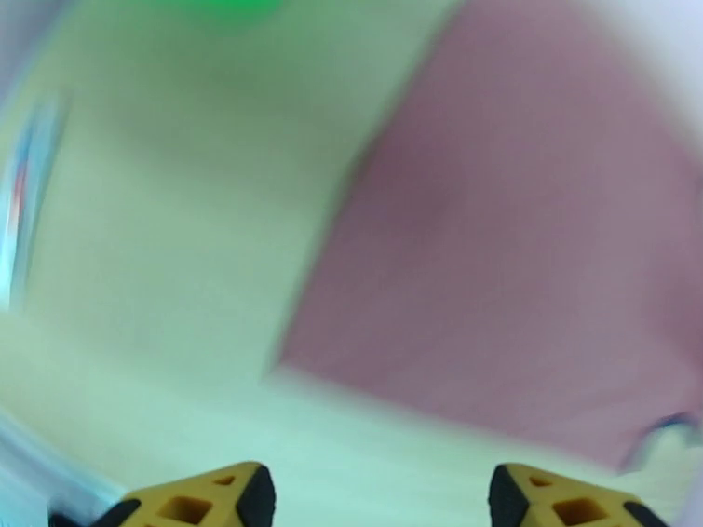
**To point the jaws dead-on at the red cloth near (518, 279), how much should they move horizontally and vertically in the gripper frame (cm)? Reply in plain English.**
The in-plane displacement from the gripper axis to the red cloth near (518, 279) amounts to 10.7 cm right and 3.9 cm down.

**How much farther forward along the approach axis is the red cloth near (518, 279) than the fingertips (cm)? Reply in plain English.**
Only counting the approach direction, the red cloth near (518, 279) is forward of the fingertip plane by 20.0 cm.

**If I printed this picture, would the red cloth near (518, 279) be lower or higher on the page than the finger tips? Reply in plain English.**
The red cloth near (518, 279) is higher in the picture.

